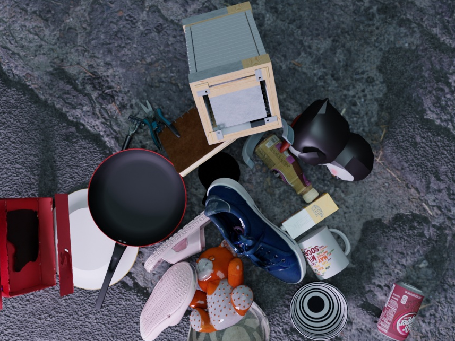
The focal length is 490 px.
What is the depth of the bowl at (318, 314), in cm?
103.7
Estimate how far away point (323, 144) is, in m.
0.935
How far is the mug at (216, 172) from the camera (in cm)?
104.7
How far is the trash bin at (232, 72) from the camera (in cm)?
95.8
